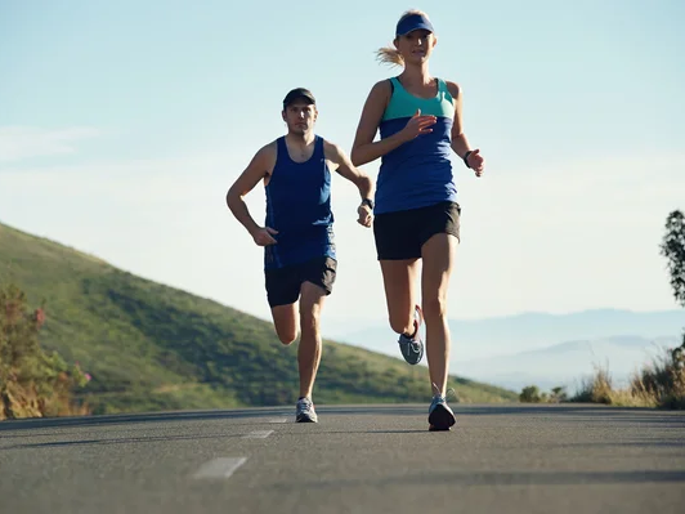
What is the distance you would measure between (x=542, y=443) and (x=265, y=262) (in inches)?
151

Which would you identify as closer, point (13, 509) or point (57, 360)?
point (13, 509)

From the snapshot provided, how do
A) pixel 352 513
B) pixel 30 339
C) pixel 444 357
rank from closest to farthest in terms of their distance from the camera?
pixel 352 513, pixel 444 357, pixel 30 339

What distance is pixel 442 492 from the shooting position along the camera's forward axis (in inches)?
220

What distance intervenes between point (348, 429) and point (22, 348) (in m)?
19.7

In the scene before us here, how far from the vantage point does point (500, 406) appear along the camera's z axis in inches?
680

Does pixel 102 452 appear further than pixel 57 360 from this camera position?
No

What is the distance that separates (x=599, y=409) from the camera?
1607 centimetres

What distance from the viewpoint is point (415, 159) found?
9.97 metres

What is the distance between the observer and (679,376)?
62.4 feet

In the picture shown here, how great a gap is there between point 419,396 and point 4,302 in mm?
42620

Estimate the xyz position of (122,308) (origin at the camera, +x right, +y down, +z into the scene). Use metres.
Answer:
(-12.30, 2.88, 79.59)

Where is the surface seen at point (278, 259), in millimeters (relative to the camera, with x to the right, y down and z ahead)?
(-503, 20, 11231)

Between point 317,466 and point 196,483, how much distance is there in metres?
0.76

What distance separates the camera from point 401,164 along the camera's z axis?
10.0m

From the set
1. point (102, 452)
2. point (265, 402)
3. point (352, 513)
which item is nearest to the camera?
point (352, 513)

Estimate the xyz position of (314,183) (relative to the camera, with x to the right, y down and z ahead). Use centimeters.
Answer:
(-22, -58, 1123)

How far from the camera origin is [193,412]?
1685 cm

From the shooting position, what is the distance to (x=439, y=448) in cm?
771

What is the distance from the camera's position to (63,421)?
1381 centimetres

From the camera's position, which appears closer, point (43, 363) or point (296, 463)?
point (296, 463)

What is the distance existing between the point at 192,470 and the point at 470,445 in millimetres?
1989

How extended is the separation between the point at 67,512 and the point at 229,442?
10.5 ft
